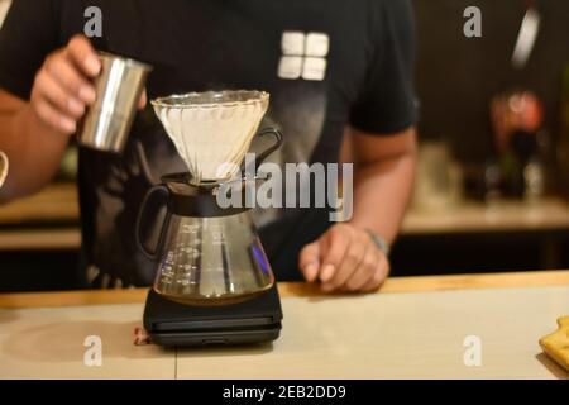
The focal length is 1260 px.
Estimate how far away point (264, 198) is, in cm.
144.1
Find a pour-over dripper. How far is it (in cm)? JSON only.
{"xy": [213, 129], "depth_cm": 115.7}
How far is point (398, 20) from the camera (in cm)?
150.5
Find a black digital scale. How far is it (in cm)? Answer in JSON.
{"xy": [213, 322], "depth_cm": 116.9}
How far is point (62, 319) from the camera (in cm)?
127.4
